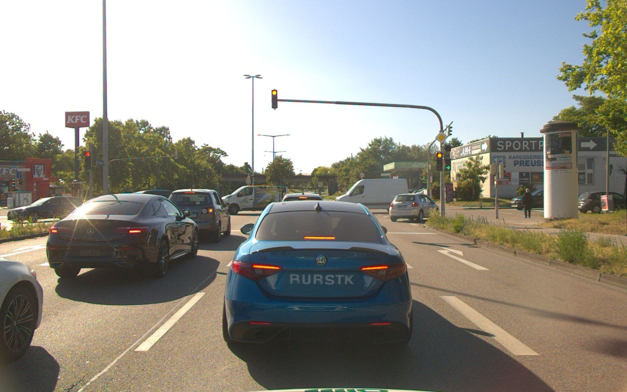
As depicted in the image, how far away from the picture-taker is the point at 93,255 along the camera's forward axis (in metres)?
8.49

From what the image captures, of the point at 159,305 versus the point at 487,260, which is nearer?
the point at 159,305

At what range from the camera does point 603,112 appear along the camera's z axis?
17943 mm

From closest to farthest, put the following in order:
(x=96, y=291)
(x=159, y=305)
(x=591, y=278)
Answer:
(x=159, y=305) < (x=96, y=291) < (x=591, y=278)

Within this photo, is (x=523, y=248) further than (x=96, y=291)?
Yes

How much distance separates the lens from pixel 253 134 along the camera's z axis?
201 ft

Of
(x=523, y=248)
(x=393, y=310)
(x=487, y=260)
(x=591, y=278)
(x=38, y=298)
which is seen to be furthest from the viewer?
(x=523, y=248)

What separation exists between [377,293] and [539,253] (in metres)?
9.58

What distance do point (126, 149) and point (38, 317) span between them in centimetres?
7098

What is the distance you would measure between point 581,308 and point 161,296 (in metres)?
5.99

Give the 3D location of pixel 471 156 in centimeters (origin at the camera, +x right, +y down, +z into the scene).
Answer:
(1785, -401, 6151)

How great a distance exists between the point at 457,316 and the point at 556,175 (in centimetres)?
1797

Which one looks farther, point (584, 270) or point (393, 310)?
point (584, 270)

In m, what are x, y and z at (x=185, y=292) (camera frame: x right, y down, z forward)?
(-2.03, 1.45, 8.00)

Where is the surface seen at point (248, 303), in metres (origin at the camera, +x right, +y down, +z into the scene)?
(-0.61, 0.92, 4.62)

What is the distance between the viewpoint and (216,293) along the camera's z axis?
26.3 feet

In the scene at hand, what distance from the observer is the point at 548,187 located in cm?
2292

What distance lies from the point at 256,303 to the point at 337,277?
744 millimetres

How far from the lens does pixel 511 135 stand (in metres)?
55.5

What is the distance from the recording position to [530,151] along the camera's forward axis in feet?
183

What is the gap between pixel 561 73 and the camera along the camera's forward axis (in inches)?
999

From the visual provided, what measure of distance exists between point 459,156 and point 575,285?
58.5m

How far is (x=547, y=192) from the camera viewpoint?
22933 mm
